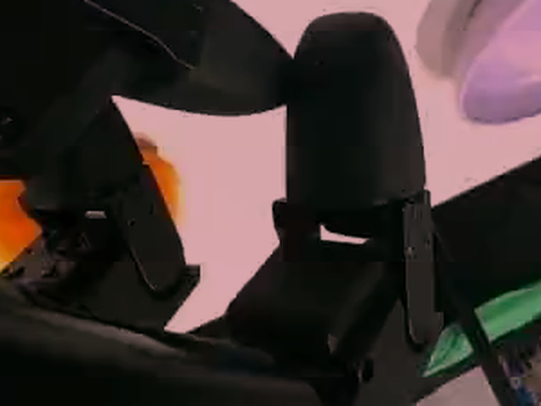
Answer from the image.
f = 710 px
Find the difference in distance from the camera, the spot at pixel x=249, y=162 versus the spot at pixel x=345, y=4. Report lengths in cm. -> 8.9 centimeters.
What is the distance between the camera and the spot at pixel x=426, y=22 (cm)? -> 27.3 centimeters.
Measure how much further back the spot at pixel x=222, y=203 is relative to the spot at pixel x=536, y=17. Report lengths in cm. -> 5.6 centimeters.
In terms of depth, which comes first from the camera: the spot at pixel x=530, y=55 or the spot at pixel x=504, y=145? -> The spot at pixel x=530, y=55.
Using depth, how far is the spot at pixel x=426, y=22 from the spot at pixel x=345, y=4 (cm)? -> 4.6 centimeters.
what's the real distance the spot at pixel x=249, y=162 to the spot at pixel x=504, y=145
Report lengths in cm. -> 24.6 centimeters.
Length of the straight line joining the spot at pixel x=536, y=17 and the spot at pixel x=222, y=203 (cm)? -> 17.5 centimeters.
